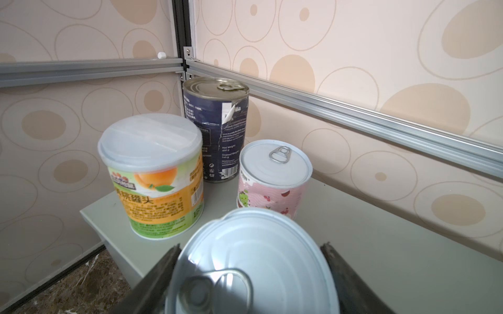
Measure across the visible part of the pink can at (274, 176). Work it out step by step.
Physical size ≈ 6.3 cm
Edges: (239, 170), (305, 183)
Size in pixels = sqrt((305 - 239)^2 + (183 - 170)^2) = 67 px
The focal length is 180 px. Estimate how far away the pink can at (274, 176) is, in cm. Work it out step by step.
Distance from the camera = focal length * physical size / size in pixels = 180 * 6.3 / 67 = 16.9 cm
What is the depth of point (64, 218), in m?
0.437
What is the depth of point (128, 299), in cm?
6.1
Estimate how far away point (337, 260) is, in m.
0.079
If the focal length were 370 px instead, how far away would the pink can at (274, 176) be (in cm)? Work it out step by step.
Distance from the camera = focal length * physical size / size in pixels = 370 * 6.3 / 67 = 34.8 cm
